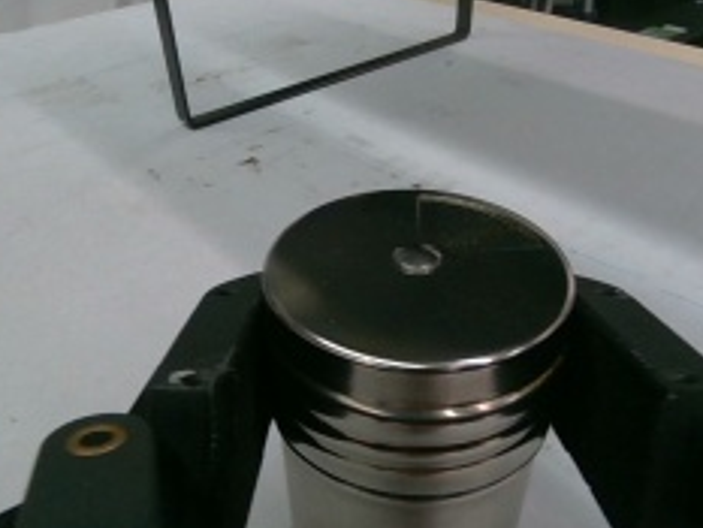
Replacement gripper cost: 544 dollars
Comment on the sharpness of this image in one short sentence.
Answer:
The image is somewhat soft and low in resolution.
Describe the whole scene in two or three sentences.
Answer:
A shiny metal canister with a round, reflective lid sits between the two dark jaws of a gripper. Behind it is a pale, slightly marked surface with a thin dark frame standing on it. A light-coloured edge and a dark background area are visible at the top right.
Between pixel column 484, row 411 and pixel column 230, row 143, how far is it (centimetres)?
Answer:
25.2 centimeters
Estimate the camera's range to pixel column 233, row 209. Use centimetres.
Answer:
25.4 centimeters
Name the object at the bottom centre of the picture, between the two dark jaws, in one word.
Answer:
Canister
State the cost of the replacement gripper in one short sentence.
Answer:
The replacement gripper costs 544 dollars.
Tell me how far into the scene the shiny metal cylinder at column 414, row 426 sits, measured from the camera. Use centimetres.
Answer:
7.2 centimeters
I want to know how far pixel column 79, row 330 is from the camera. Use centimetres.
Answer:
20.0 centimeters
